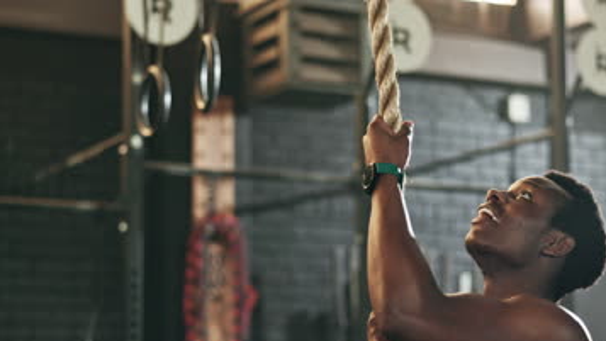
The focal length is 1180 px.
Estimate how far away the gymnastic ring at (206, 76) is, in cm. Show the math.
Edges: (212, 32), (204, 111)
Physical size ≈ 27.3 cm
Apparent size = √((212 - 204)² + (111 - 32)²) = 79 px
Depth = focal length · physical size / apparent size = 1180 · 27.3 / 79 = 407.8 cm
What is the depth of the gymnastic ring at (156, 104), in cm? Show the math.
Edges: (156, 63), (150, 136)
Physical size ≈ 24.6 cm
Apparent size = √((156 - 150)² + (136 - 63)²) = 73 px
Depth = focal length · physical size / apparent size = 1180 · 24.6 / 73 = 397.6 cm
